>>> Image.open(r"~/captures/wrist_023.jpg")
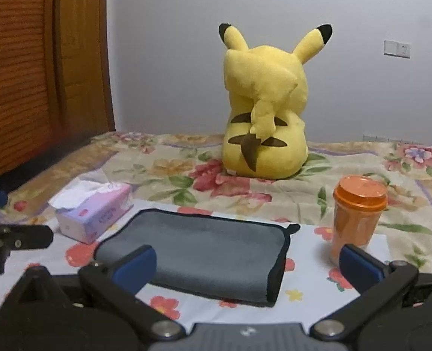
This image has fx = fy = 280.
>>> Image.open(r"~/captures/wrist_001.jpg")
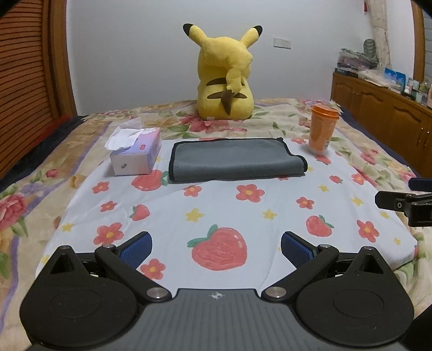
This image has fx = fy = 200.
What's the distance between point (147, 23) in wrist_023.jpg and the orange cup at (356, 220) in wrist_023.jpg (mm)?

1859 mm.

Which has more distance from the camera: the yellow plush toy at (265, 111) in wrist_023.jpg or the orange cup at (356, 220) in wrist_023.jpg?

The yellow plush toy.

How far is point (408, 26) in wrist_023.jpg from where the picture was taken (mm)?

1155 mm.

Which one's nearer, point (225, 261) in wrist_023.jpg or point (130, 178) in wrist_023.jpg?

Point (225, 261) in wrist_023.jpg.

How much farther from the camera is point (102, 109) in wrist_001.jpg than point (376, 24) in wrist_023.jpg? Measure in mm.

317 mm.

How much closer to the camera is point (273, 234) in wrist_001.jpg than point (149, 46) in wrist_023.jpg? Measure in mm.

1451 mm.

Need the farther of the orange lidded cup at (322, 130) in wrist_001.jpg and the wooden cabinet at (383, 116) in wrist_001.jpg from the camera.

The wooden cabinet.

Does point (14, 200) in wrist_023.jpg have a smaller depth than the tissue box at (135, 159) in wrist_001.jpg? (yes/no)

No.

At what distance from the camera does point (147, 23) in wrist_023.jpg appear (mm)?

1671 mm.

